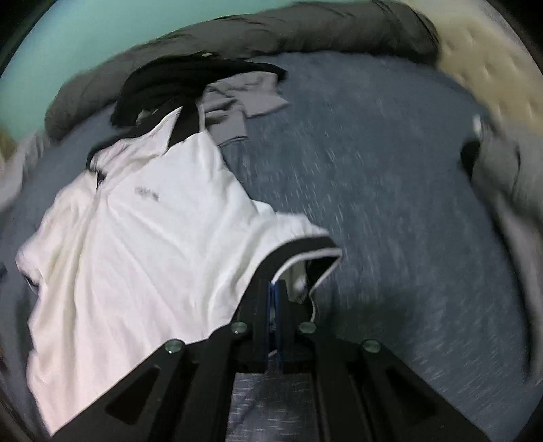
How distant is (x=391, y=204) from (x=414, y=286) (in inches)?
3.55

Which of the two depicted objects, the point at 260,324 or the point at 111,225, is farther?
the point at 111,225

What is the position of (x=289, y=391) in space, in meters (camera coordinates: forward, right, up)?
(0.127, 0.014, -0.123)

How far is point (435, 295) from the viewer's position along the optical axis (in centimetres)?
14.1

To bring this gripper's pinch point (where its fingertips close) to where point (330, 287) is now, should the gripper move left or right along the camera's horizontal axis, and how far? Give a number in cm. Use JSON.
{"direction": "right", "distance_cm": 4.9}

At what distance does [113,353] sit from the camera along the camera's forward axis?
137 mm

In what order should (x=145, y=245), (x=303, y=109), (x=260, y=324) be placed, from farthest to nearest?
(x=303, y=109), (x=145, y=245), (x=260, y=324)

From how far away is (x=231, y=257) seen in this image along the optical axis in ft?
0.500

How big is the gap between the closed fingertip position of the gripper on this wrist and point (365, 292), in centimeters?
8.5

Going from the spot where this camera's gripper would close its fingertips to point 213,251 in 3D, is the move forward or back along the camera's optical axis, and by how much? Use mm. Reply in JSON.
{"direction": "forward", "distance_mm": 34}

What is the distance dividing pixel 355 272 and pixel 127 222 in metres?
0.258

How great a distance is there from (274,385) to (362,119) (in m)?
0.363

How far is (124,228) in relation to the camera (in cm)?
20.9

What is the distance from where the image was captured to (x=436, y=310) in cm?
13.4

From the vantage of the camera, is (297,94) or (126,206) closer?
(126,206)

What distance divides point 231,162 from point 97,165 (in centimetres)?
28.8

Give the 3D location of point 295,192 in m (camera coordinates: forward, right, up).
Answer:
(0.217, 0.026, 0.042)

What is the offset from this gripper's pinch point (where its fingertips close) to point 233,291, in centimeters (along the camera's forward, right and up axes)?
(1.3, -2.8, -0.5)

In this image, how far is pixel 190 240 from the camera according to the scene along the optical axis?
0.180 metres

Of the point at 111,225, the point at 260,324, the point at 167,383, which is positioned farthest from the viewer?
the point at 111,225

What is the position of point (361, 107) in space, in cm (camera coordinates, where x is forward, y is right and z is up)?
(29.6, 16.0, 22.1)

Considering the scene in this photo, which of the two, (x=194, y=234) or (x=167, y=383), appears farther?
(x=194, y=234)

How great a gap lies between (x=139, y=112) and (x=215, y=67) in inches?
6.76

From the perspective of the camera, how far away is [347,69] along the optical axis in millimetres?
400

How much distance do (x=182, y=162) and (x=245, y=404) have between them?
0.279 meters

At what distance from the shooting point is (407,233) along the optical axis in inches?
7.00

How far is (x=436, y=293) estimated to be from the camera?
0.142 m
